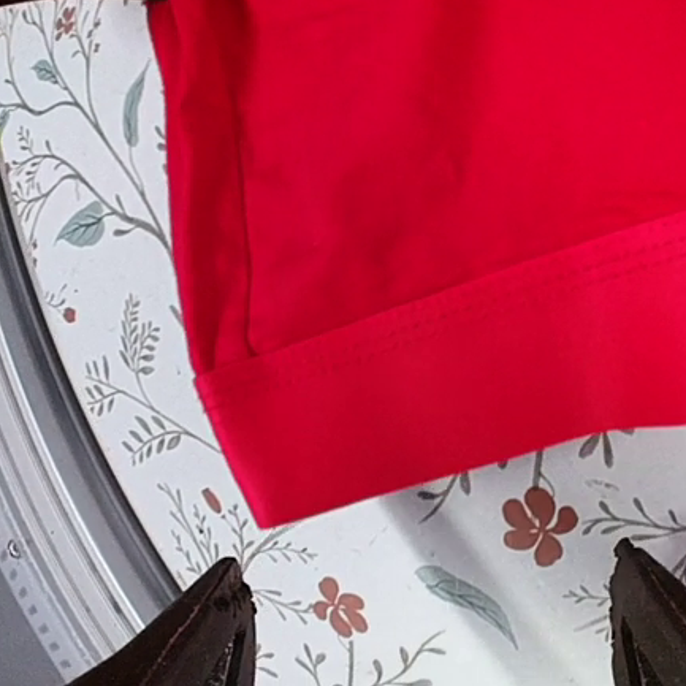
1. Suppose the red cloth seen at (x=522, y=192) gets flicked horizontally so it leaves the picture as soon as possible. Does it go left or right?
right
2. For the shortest reach from an image edge to the flower-printed table cover seen at (x=461, y=582), should the arm enter from the left or right edge?
right
3. Imagine wiping the image blank with a sideways stroke beginning at the right border. Does the flower-printed table cover seen at (x=461, y=582) vanish ahead of the centre point?
yes
4. For a person standing where the camera is and facing the same way, which hand, right or left, is farther from the red cloth seen at (x=522, y=192)?
left
